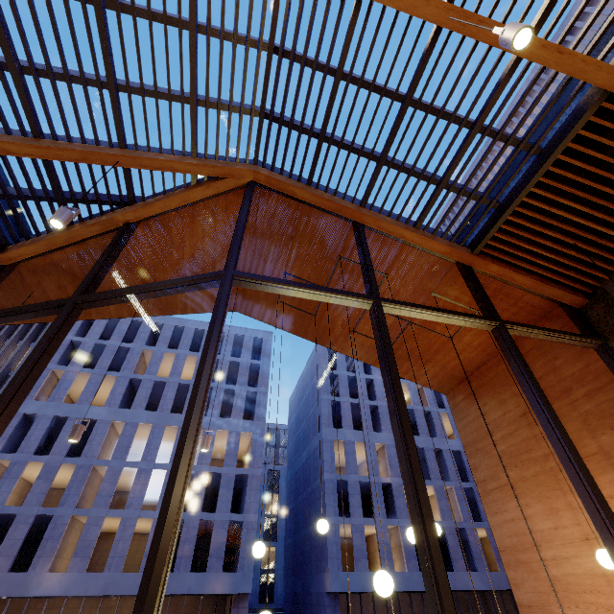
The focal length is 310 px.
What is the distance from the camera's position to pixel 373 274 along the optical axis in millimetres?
4578

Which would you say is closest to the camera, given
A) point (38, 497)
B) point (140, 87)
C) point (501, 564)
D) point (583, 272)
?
point (140, 87)

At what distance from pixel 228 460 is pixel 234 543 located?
780 centimetres

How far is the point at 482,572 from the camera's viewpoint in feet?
77.2

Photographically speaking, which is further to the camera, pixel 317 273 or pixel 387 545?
pixel 387 545

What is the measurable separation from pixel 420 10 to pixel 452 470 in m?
33.3

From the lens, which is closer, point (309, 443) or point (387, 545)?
point (387, 545)

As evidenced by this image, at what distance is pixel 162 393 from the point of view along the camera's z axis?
28.9 m

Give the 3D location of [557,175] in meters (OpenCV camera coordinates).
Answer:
(3.68, -1.94, 4.51)

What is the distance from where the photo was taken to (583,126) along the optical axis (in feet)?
13.4

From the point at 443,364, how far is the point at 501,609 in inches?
1388

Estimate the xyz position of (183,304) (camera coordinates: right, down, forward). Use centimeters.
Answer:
(-314, -6, 781)

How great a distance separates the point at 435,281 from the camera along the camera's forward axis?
6.24 m

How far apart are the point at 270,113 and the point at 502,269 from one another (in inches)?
186

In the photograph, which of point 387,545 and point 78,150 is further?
point 387,545

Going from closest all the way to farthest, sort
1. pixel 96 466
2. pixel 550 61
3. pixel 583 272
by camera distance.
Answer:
pixel 550 61
pixel 583 272
pixel 96 466

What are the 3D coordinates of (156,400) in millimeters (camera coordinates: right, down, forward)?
(-14603, 9098, 29859)

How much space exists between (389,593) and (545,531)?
4.41 metres

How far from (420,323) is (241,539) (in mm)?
22271

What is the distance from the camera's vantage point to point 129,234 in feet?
17.7

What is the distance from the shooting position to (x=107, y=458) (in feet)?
80.5

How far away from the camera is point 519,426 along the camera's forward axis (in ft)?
20.4

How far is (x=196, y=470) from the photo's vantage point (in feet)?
76.1
